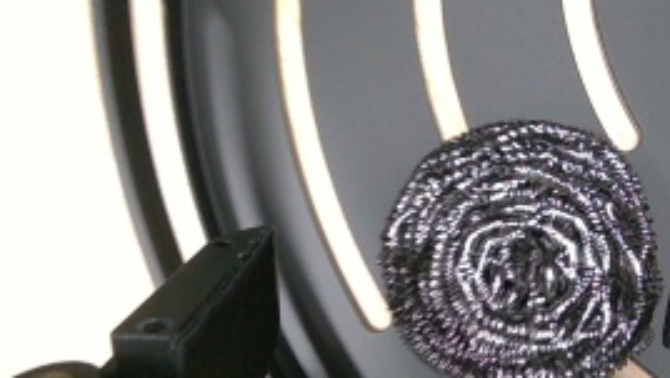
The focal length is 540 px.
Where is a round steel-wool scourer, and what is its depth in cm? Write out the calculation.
Position in the image: (518, 256)
Edge pixels: (385, 279), (653, 243)
Size in pixels = sqrt((653 - 385)**2 + (279 - 243)**2) = 270 px
Actual size ~ 5.3 cm
Depth = focal length * actual size / size in pixels = 540 * 5.3 / 270 = 10.6 cm
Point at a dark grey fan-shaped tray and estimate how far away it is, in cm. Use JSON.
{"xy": [326, 103], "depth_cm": 15.1}
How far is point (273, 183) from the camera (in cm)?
15.1
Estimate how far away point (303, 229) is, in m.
0.150
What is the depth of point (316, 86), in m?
0.152
